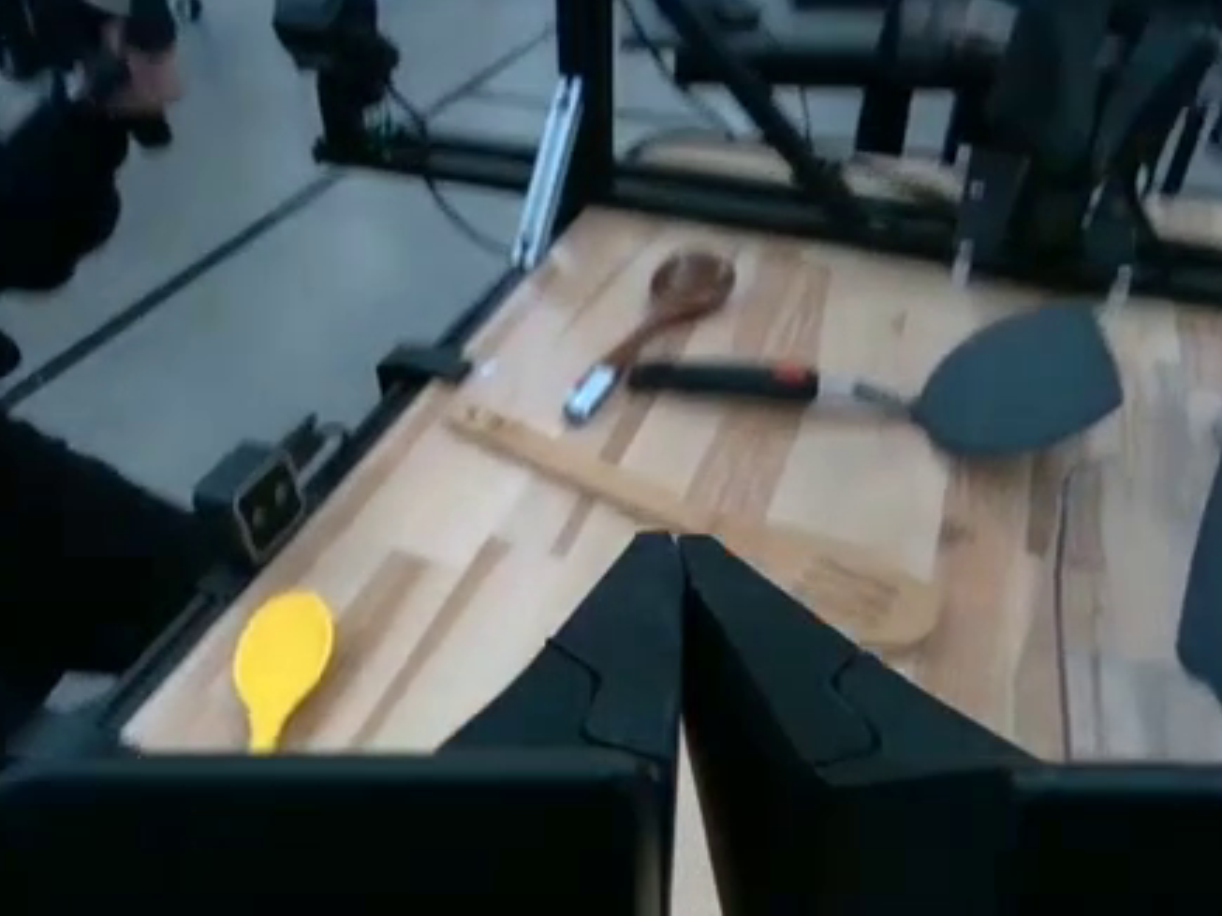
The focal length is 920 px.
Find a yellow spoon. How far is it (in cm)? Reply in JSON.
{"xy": [287, 639], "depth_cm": 42.2}
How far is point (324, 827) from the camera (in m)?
0.035
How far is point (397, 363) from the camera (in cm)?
60.3
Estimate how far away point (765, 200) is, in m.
0.761
